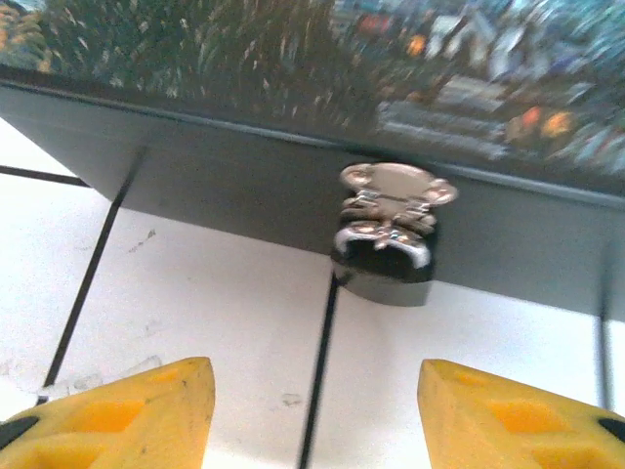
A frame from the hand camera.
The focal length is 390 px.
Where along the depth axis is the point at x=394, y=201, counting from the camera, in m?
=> 0.087 m
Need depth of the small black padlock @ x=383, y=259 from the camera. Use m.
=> 0.104 m
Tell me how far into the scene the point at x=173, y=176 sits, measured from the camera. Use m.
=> 0.113 m
